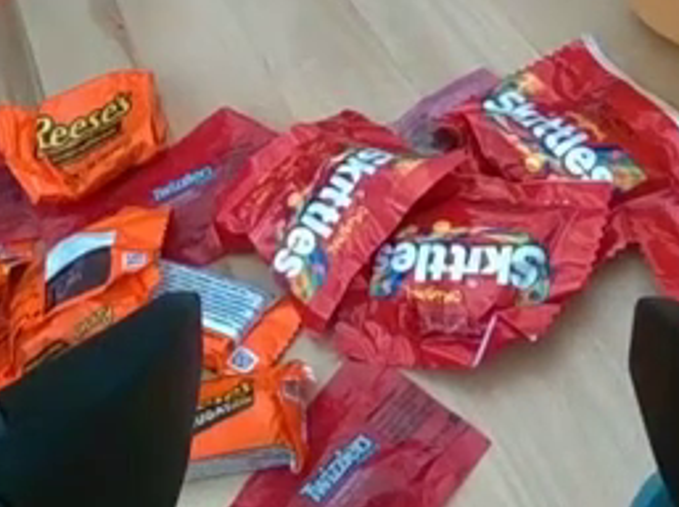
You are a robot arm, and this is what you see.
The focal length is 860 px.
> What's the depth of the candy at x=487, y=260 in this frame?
26.5 centimetres.
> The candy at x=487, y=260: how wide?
6.6 centimetres.
